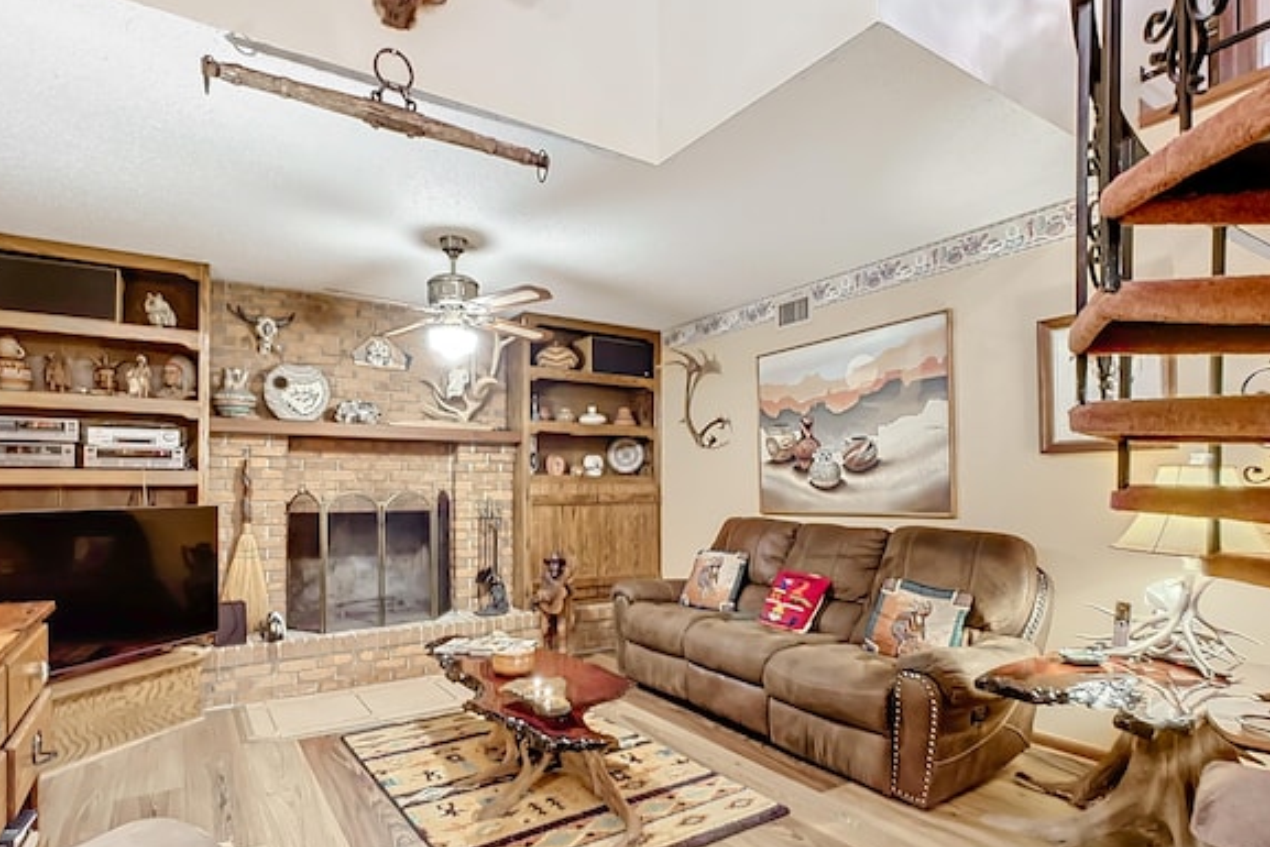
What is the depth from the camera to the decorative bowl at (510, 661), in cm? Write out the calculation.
Edges: (490, 666), (535, 661)
True span across the view ≈ 19.3 cm
Apparent span = √((535 − 490)² + (666 − 661)²) = 45 px
Focal length ≈ 670 px
Depth = focal length × true span ÷ apparent span = 670 × 19.3 ÷ 45 = 287.4 cm
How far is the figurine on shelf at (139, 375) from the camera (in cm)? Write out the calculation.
Edges: (138, 354), (138, 397)
True span across the view ≈ 24.1 cm
Apparent span = 397 − 354 = 43 px
Depth = focal length × true span ÷ apparent span = 670 × 24.1 ÷ 43 = 375.5 cm
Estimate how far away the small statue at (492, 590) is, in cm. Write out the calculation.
Edges: (492, 566), (492, 615)
True span across the view ≈ 35.2 cm
Apparent span = 615 − 566 = 49 px
Depth = focal length × true span ÷ apparent span = 670 × 35.2 ÷ 49 = 481.3 cm
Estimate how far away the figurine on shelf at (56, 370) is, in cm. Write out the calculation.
Edges: (53, 351), (57, 392)
True span across the view ≈ 22.3 cm
Apparent span = √((57 − 53)² + (392 − 351)²) = 41 px
Depth = focal length × true span ÷ apparent span = 670 × 22.3 ÷ 41 = 364.4 cm
